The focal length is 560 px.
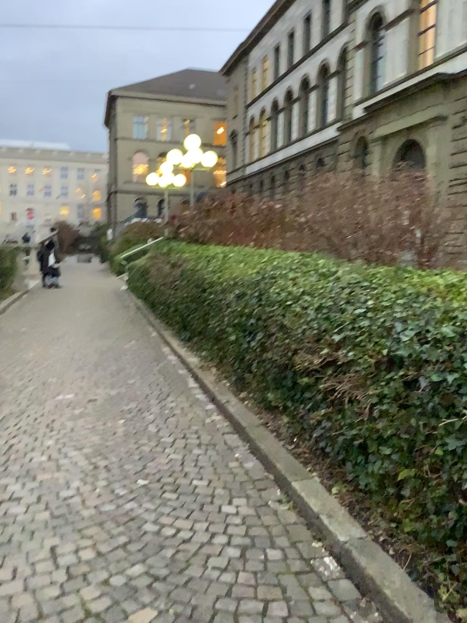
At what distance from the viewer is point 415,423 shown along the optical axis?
2.64 metres

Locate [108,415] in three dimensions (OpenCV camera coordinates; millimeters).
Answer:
(-1027, 855, 4620)

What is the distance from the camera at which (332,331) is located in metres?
3.66

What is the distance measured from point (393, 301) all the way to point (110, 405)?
2.69 m

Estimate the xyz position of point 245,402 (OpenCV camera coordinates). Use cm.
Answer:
(11, 78, 478)

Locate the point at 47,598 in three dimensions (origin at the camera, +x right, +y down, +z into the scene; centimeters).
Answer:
(-76, 118, 233)

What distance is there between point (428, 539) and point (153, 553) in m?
1.25

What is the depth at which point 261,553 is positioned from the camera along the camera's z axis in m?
2.67

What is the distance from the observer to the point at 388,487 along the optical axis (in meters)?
2.80

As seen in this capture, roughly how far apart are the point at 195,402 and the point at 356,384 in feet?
6.49

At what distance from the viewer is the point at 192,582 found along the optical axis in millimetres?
2441

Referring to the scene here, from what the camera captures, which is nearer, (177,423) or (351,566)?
(351,566)

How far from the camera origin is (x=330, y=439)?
11.3 feet

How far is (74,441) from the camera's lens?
410cm

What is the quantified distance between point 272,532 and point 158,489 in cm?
80

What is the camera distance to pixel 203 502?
10.4ft

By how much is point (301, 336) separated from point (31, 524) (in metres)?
2.21

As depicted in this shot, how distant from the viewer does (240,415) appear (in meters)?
4.57

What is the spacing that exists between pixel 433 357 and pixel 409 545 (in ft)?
2.77
